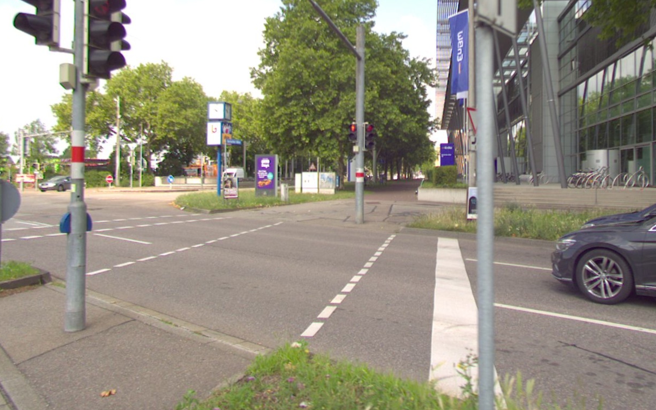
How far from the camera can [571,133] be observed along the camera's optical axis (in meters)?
49.0

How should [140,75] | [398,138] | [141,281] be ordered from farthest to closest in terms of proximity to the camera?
[140,75]
[398,138]
[141,281]

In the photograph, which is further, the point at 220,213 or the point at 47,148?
the point at 47,148

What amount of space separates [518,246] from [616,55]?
32.0 m

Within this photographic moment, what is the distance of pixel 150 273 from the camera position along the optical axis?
934 cm

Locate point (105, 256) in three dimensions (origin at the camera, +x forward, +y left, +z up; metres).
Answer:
(11.34, 4.32, -0.96)

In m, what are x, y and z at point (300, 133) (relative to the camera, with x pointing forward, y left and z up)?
(39.01, 1.89, 4.99)

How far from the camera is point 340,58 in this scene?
1461 inches

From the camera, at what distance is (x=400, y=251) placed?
11.7m

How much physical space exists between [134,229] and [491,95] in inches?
839

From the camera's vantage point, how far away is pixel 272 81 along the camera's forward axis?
42.9 metres

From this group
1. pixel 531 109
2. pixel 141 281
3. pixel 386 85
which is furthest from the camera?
pixel 386 85

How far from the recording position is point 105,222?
2014 cm

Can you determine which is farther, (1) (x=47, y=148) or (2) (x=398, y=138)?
(1) (x=47, y=148)

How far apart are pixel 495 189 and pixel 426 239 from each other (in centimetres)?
1237

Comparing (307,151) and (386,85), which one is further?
(307,151)

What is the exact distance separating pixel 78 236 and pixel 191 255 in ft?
42.9

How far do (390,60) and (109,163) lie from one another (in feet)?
191

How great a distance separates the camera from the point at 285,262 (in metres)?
10.5

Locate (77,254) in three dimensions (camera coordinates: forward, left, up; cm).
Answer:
(1191, 509, -95)

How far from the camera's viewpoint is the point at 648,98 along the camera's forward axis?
3173 cm

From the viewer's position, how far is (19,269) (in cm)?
993

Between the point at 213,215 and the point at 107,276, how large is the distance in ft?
45.9
